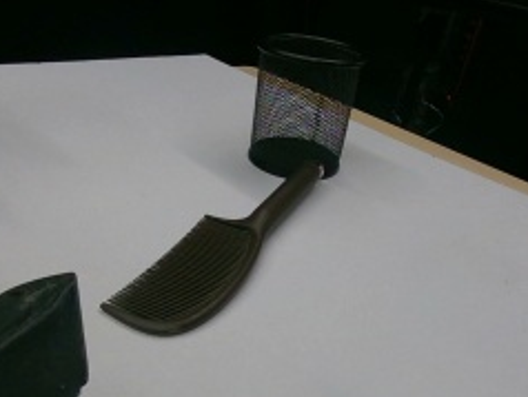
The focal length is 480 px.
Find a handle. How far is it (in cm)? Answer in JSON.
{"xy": [298, 185], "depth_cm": 35.9}
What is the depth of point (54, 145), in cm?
39.7
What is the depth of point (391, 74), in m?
1.74
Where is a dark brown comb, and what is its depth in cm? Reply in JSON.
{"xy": [180, 291], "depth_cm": 26.0}
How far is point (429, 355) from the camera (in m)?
0.25
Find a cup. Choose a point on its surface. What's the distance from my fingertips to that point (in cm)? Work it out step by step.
Where the fingertips would meet: pixel (314, 298), depth: about 11.2 cm
Cup: pixel (307, 65), depth: about 35.2 cm
Ahead = object depth - fingertip depth = 35.2 - 11.2 = 24.0 cm
Right of the fingertips: about 1.4 cm
Down from the fingertips: about -15.3 cm
Straight-line distance = sqrt(ahead^2 + right^2 + down^2) = sqrt(24.0^2 + 1.4^2 + (-15.3)^2) = 28.5 cm
